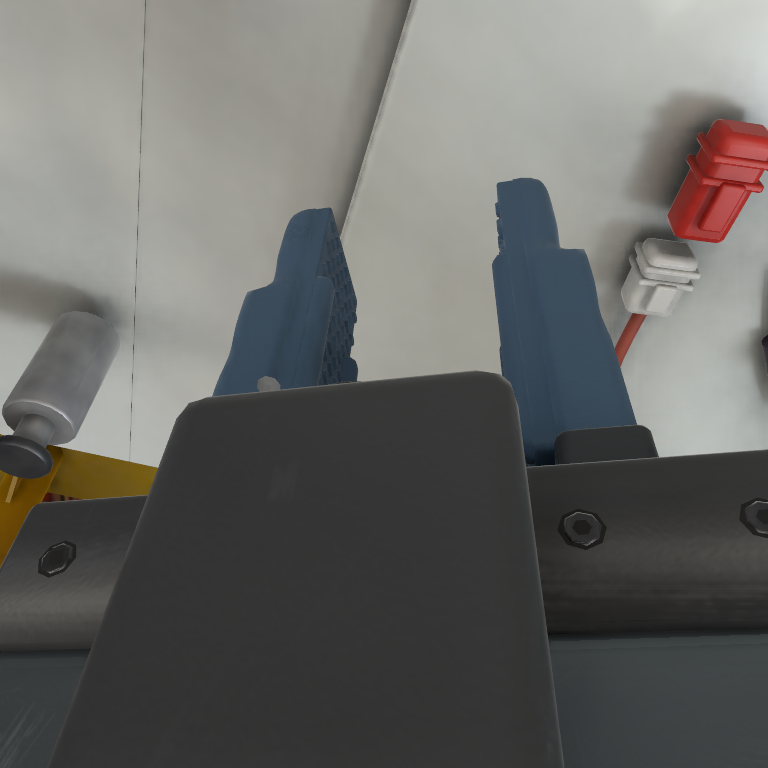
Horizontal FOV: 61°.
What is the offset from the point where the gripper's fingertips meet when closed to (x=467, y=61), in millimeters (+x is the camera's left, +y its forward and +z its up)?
(-20, 72, 80)

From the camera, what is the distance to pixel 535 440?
3.54 inches

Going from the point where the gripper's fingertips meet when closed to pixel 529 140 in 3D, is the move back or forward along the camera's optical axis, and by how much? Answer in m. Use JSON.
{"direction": "forward", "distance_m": 0.091}

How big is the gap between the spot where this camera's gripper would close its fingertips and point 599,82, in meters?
0.124

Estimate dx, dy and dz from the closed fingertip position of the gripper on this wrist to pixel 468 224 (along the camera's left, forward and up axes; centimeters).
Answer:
(-2.7, 11.8, 3.4)

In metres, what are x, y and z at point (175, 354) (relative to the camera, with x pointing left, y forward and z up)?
(0.114, 0.357, 0.016)

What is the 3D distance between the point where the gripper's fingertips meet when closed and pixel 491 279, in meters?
0.144

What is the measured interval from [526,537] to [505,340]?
2.55 inches

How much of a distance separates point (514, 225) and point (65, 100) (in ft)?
0.710

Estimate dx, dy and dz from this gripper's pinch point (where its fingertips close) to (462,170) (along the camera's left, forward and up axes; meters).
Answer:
(-0.022, 0.101, 0.051)

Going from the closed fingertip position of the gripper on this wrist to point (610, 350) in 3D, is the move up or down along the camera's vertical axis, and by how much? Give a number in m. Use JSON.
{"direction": "down", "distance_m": 0.028}

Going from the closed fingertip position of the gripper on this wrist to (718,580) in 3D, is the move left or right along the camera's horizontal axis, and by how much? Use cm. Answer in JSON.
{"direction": "right", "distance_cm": 2.3}

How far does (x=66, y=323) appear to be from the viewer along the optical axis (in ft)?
1.016

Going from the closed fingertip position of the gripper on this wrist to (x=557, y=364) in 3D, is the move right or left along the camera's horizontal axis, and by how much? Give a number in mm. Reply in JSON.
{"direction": "right", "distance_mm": 17}

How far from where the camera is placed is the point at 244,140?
26.7 centimetres

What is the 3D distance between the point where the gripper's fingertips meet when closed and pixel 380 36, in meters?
0.124

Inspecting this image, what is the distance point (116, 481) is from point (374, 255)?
163.3 centimetres

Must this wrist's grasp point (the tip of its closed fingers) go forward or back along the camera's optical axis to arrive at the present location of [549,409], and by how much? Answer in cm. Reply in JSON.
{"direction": "back", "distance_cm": 6.1}

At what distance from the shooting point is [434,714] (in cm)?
3.7

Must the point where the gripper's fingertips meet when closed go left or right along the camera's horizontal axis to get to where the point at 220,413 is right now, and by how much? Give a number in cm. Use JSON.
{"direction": "left", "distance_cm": 2.4}
